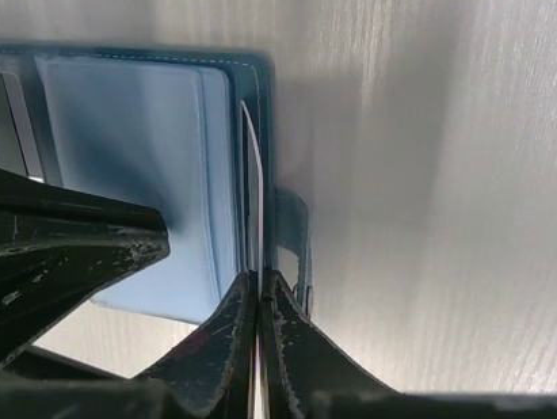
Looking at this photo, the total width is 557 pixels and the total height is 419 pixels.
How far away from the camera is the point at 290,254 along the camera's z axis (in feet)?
0.576

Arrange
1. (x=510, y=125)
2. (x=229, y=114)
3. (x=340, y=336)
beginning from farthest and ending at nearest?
(x=340, y=336) → (x=229, y=114) → (x=510, y=125)

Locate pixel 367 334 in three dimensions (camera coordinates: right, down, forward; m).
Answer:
(0.030, 0.042, 0.181)

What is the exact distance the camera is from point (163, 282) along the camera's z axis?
0.195 meters

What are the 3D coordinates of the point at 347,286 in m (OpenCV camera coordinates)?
(0.023, 0.025, 0.175)

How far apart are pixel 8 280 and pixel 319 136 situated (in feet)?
0.318

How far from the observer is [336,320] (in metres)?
0.184

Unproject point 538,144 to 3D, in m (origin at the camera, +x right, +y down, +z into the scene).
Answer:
(0.066, -0.017, 0.135)

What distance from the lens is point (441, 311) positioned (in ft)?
0.548

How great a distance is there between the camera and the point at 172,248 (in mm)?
186

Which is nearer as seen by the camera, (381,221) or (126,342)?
(381,221)

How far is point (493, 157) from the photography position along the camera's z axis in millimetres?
140

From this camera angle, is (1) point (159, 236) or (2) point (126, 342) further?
(2) point (126, 342)

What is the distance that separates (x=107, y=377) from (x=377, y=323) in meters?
0.140

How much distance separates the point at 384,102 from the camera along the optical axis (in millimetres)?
144

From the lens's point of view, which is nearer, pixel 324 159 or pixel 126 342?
pixel 324 159

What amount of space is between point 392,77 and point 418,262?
0.057 metres

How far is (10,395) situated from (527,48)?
13.0 cm

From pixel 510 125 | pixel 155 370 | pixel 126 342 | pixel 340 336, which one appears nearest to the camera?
pixel 155 370

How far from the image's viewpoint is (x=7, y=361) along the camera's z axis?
158 millimetres

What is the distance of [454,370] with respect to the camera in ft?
0.574

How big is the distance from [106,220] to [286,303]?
0.240ft
